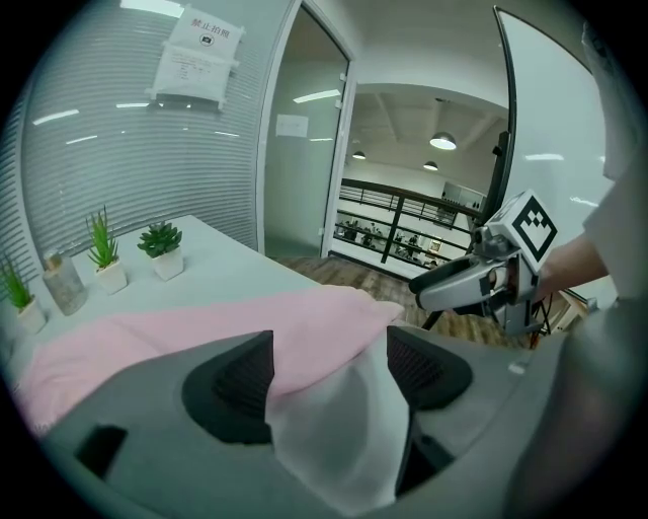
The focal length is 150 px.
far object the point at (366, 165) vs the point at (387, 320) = the point at (366, 165)
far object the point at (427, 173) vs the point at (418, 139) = the point at (427, 173)
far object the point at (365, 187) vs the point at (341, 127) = the point at (365, 187)
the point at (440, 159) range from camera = 3.54 m
